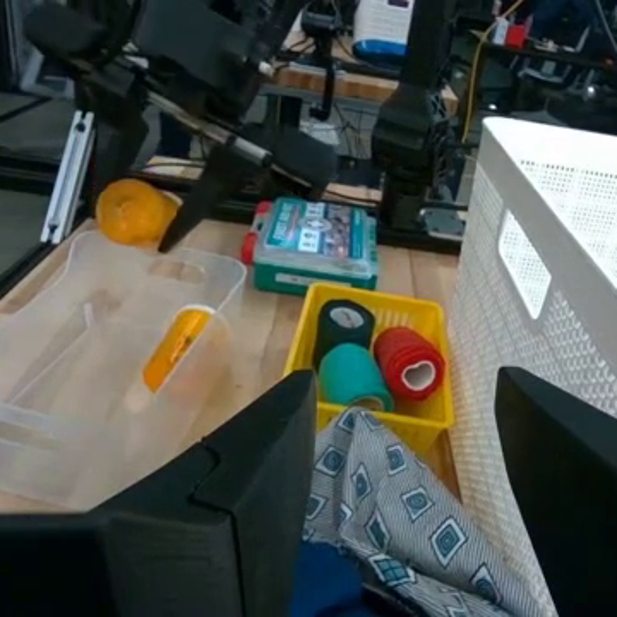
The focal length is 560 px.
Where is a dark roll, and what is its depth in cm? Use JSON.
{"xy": [343, 321], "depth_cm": 44.2}
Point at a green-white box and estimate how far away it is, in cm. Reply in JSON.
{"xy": [314, 244], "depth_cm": 57.0}
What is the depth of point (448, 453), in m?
0.40
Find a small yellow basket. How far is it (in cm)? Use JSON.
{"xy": [309, 309], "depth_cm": 45.4}
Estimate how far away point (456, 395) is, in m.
0.41
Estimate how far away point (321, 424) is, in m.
0.36
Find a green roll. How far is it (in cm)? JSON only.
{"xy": [355, 376], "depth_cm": 39.9}
